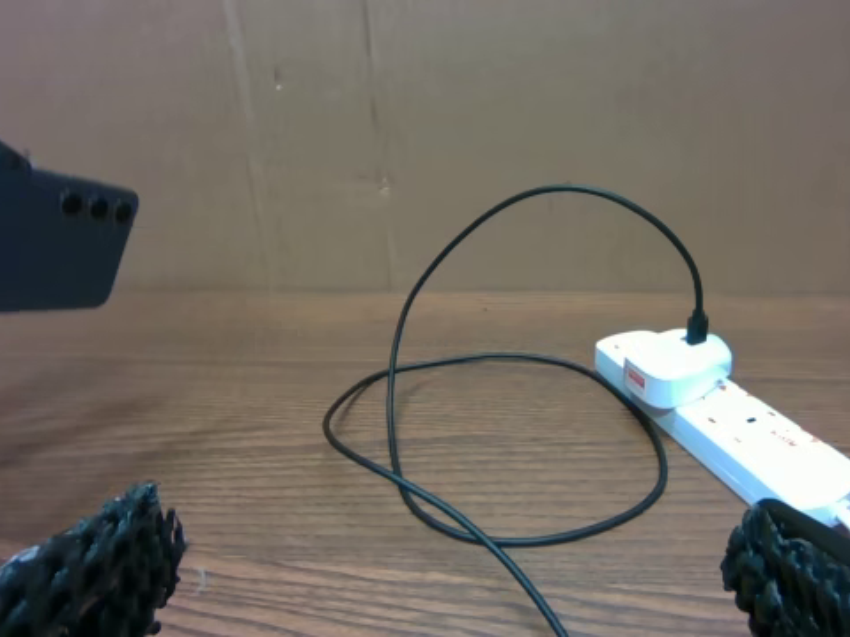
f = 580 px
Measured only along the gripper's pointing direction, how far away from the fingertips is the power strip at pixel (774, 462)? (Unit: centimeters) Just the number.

19.6

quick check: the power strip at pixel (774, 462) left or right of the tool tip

right

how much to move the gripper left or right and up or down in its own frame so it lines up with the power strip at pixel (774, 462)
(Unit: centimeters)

right by 17.7, down by 14.4

